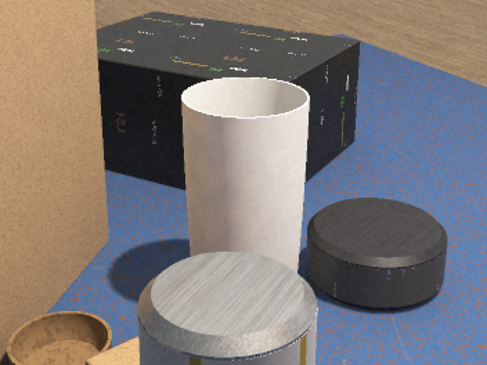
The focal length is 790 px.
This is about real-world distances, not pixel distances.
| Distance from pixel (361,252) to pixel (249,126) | 4.3 inches |
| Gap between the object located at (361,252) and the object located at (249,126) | 0.3 inches |
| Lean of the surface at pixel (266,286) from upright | 90 deg |
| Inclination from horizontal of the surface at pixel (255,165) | 89 deg |
